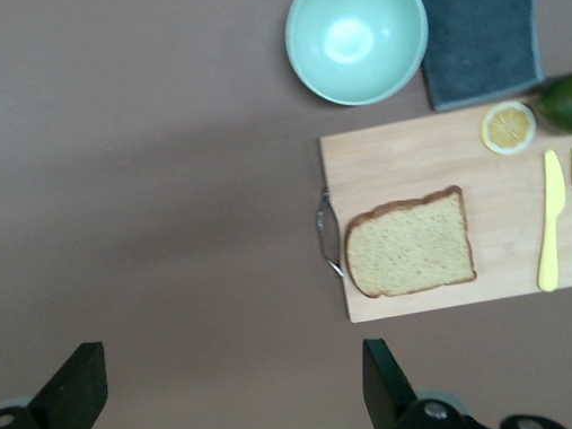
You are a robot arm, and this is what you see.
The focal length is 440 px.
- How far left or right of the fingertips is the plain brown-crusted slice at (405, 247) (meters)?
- 0.176 meters to the right
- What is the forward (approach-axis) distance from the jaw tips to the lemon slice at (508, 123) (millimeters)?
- 323 millimeters
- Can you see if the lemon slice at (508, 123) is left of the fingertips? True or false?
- false
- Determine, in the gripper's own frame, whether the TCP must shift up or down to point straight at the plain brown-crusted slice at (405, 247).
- down
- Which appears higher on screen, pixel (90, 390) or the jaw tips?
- the jaw tips
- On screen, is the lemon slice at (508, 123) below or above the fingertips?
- above
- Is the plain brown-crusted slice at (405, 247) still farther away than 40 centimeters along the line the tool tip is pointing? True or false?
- false
